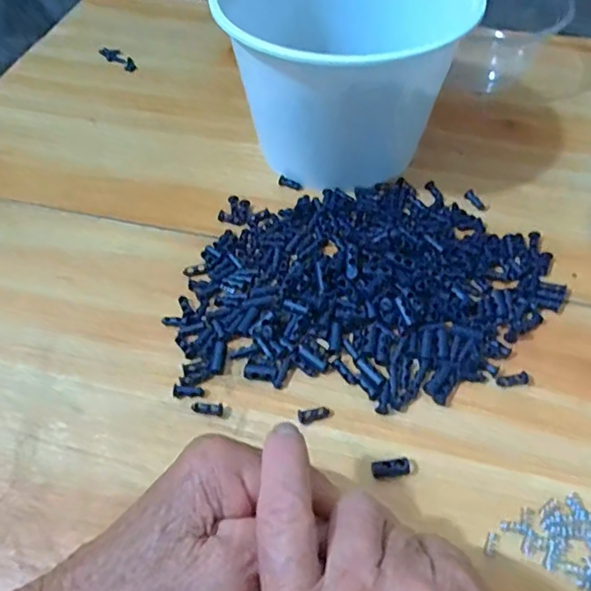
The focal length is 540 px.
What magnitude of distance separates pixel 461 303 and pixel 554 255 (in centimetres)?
8.0

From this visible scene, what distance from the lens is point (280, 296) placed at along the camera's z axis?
32.6 cm

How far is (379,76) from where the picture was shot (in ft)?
1.023

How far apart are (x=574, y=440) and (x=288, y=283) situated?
0.177m

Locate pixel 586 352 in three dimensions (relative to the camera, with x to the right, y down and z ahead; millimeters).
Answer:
(166, 33, 309)

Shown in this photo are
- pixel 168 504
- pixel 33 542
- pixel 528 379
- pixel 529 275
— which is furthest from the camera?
pixel 529 275

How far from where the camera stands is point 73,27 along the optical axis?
0.575 meters

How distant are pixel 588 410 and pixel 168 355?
230mm

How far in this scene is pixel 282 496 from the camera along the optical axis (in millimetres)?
190

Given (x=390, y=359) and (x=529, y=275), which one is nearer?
(x=390, y=359)

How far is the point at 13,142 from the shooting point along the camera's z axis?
1.398 ft

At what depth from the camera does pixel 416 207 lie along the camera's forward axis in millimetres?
373

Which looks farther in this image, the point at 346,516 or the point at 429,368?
the point at 429,368

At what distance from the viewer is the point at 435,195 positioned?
38.2cm

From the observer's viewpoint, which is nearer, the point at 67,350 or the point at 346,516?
the point at 346,516

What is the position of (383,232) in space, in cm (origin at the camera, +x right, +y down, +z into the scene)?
(5.8, -4.1, 35.5)

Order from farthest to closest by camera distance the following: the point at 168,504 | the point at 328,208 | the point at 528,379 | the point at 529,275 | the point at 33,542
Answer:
1. the point at 328,208
2. the point at 529,275
3. the point at 528,379
4. the point at 33,542
5. the point at 168,504

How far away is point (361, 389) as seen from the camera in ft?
0.974

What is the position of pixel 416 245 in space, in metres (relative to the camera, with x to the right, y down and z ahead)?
(0.077, -0.032, 0.346)

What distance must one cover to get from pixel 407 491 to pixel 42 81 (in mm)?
495

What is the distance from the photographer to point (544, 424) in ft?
0.928

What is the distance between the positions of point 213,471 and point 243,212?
0.692 feet

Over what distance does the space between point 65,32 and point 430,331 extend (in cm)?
50.2
